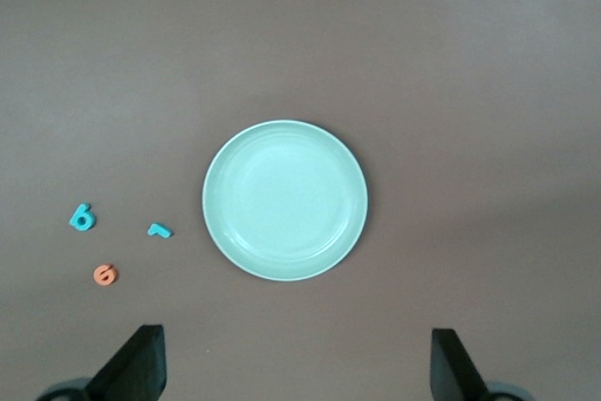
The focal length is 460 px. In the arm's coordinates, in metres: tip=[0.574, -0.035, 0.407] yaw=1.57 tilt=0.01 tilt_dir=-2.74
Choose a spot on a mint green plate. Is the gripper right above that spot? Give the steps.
Mint green plate: at (286, 194)
Where the gripper would land: (321, 185)
Offset right in the image ≈ -0.044 m
Offset up in the image ≈ -0.010 m
Image right, in the arm's axes = (cos(yaw), sin(yaw)) = (cos(1.57), sin(1.57)) = (0.001, 1.000)
Image up, in the arm's axes = (-sin(yaw), cos(yaw)) = (-1.000, 0.001)
Move = offset right × image right + offset up × image up = -0.044 × (0.001, 1.000) + (-0.010) × (-1.000, 0.001) = (0.010, -0.044) m
Goal = tip + move = (0.574, -0.035) + (0.010, -0.044) = (0.584, -0.079) m
Length of the move = √(0.010² + (-0.044)²) = 0.045 m
Lined up (within 0.02 m)? 0.045 ≥ 0.02, so no
